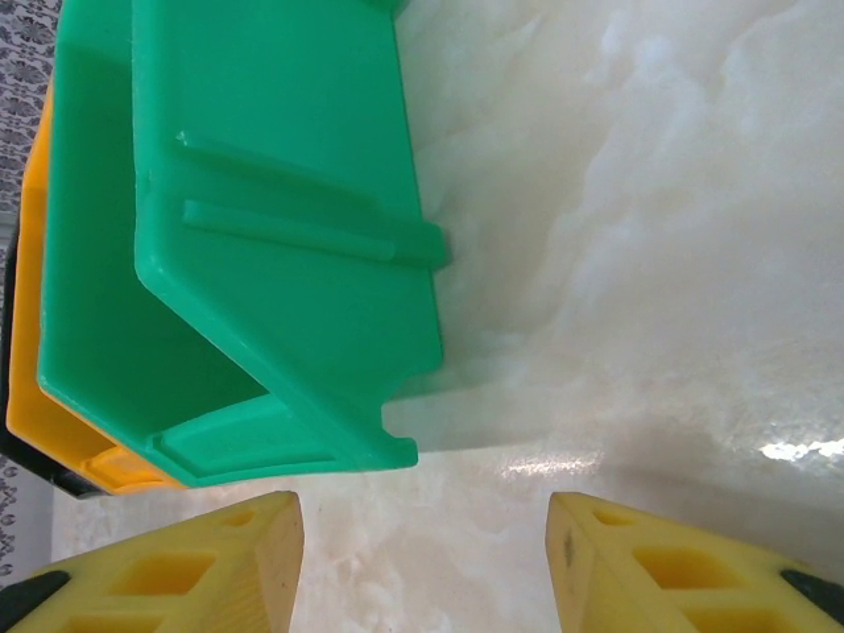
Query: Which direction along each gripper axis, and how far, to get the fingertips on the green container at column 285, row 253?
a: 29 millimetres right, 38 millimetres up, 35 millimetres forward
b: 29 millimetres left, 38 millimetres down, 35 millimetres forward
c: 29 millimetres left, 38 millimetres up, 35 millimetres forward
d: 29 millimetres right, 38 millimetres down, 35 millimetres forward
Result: c: 29 millimetres left, 38 millimetres up, 35 millimetres forward
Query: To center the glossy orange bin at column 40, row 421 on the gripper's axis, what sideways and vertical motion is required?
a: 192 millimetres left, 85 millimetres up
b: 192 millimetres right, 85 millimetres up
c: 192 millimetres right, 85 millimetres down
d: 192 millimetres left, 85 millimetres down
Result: d: 192 millimetres left, 85 millimetres down
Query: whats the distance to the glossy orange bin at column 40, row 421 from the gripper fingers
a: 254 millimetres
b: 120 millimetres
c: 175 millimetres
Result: a: 254 millimetres
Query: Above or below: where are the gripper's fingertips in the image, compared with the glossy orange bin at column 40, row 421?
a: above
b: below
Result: b: below
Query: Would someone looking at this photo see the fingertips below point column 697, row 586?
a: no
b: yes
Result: a: no
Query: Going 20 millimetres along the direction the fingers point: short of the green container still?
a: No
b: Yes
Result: b: Yes
